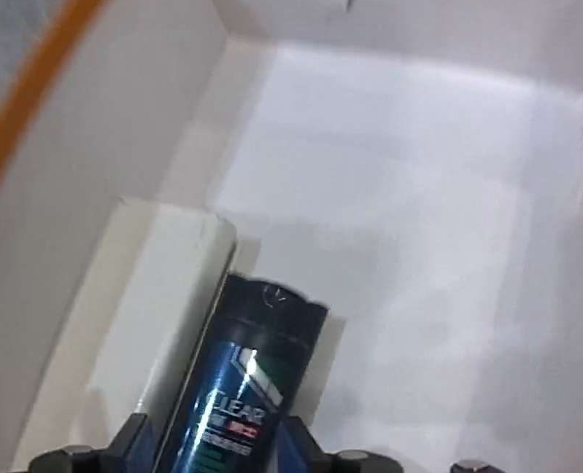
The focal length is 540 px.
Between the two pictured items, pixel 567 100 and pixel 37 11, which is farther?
pixel 37 11

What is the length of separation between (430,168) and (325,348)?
0.328 ft

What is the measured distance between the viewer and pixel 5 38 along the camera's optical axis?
110.8 cm

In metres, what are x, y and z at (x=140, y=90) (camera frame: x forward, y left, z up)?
(0.257, 0.073, 0.074)

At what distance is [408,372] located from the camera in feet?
0.709

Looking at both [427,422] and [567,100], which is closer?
[427,422]

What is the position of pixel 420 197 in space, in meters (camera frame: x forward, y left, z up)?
(0.249, -0.060, 0.019)

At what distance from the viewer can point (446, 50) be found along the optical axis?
0.261m

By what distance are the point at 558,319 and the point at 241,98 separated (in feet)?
0.652

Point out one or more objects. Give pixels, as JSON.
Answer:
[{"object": "dark blue shampoo bottle", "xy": [255, 363]}, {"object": "white carton", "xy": [168, 275]}]

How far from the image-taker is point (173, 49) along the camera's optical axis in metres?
0.272

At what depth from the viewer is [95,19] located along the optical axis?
21.7cm

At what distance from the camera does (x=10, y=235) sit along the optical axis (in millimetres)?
204

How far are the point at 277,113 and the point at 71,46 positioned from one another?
117 millimetres

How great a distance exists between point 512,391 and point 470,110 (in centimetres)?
14.0

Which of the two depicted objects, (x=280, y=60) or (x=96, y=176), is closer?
(x=96, y=176)

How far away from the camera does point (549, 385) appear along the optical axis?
0.200 m

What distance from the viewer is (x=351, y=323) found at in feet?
0.752
